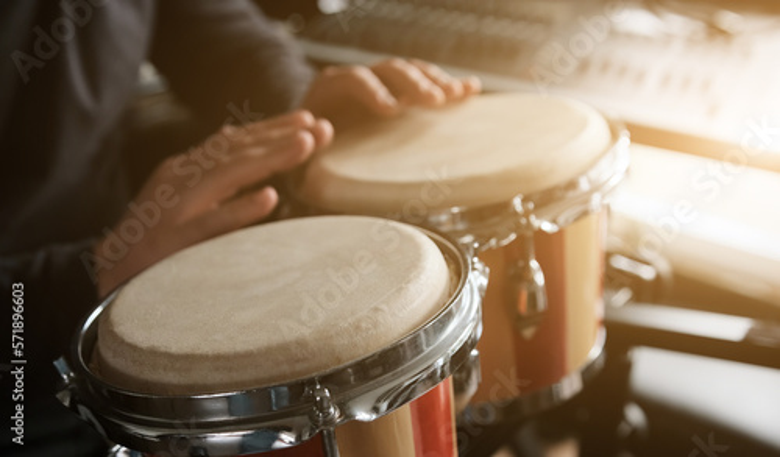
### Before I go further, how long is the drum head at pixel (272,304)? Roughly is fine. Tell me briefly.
Probably 18 cm.

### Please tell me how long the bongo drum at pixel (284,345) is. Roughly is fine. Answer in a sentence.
That's around 20 cm.

